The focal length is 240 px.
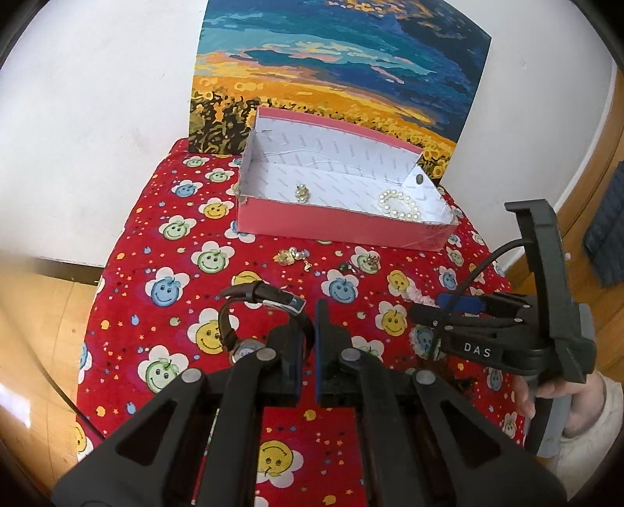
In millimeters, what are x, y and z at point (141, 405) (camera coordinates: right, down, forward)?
(-117, 110, 110)

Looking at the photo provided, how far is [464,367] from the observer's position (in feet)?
0.610

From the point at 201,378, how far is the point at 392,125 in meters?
0.423

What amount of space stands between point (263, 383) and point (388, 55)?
0.421 metres

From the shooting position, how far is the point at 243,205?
0.213 meters

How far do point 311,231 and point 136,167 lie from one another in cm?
40.1

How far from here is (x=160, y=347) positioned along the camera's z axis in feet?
0.474

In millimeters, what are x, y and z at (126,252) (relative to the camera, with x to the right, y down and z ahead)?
(-178, 3, 185)

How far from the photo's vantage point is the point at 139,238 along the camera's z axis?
7.90 inches

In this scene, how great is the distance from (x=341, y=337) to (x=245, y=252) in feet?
0.514

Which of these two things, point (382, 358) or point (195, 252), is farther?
point (195, 252)

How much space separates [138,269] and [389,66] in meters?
0.429

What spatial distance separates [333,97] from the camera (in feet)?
1.024

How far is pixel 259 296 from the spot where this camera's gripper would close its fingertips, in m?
0.040

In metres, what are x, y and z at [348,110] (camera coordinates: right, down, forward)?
(0.064, -0.217, 0.329)

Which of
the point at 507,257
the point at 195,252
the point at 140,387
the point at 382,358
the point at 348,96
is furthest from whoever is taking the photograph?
the point at 507,257

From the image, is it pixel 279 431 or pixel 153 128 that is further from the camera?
pixel 153 128

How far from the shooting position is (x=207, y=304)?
0.593 ft

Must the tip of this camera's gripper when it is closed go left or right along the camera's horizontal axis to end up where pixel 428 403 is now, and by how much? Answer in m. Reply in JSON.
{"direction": "right", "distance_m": 0.036}

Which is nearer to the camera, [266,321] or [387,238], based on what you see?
[266,321]

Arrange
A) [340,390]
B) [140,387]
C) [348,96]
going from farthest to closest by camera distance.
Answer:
[348,96] > [140,387] > [340,390]

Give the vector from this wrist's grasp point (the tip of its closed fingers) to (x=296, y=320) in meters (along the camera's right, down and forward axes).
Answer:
(-0.005, -0.005, -0.033)

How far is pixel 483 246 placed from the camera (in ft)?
1.158

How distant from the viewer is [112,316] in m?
0.143

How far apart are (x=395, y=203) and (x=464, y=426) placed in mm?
344

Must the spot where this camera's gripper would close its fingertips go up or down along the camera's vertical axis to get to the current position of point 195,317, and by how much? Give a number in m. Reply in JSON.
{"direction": "down", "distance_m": 0.020}

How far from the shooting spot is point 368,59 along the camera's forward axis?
0.888ft
